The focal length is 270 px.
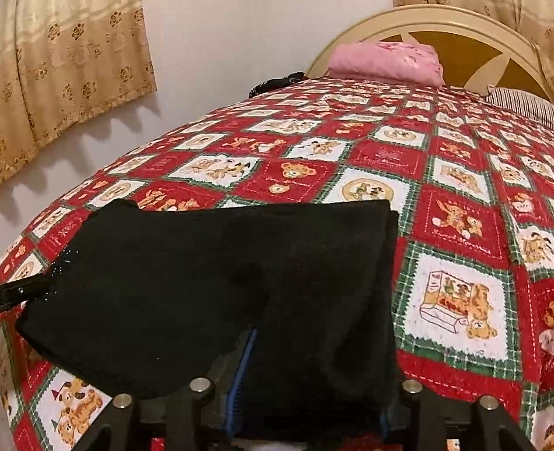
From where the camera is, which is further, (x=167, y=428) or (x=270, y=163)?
(x=270, y=163)

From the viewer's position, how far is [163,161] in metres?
0.419

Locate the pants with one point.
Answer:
(214, 277)

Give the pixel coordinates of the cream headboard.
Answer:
[472, 27]

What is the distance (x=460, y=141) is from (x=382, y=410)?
0.457 m

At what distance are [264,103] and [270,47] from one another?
1314 mm

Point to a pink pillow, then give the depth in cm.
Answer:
[384,60], 103.4 cm

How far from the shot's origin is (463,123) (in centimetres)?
47.1

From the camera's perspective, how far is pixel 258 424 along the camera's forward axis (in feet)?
0.278

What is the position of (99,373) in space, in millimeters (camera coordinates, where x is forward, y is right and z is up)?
(113, -107, -80)

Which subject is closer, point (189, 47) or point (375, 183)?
point (375, 183)

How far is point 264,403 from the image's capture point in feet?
0.267

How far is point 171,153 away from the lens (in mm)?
453

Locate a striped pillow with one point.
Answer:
(537, 108)

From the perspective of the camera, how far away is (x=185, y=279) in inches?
6.29

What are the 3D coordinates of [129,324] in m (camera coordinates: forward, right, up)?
(0.136, -0.091, -0.055)

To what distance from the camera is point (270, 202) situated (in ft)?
0.831

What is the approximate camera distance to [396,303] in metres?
0.145

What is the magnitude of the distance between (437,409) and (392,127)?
0.439 meters

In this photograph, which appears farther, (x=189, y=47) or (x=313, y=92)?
(x=189, y=47)

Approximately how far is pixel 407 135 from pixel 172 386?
41.9 cm
